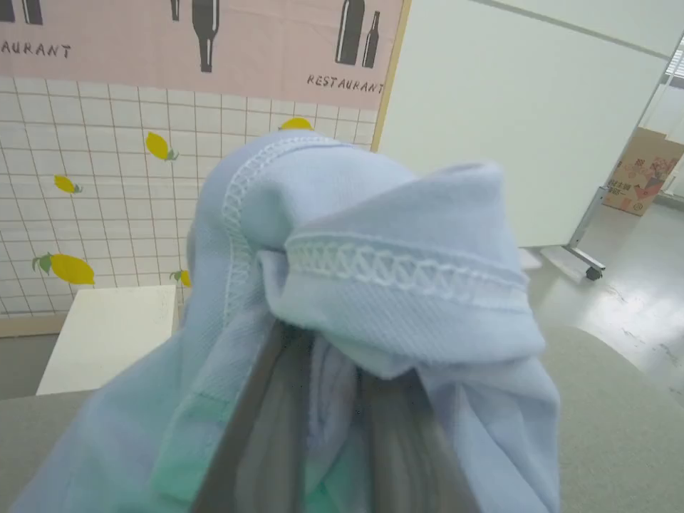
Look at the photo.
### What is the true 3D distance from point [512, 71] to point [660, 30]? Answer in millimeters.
629 millimeters

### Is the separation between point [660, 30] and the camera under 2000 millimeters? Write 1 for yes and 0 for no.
1

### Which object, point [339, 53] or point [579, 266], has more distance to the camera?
Point [579, 266]

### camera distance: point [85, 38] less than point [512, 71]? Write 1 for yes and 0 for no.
1

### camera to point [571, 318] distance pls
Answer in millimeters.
1355 millimeters

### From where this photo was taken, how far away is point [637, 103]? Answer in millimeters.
1323 millimeters

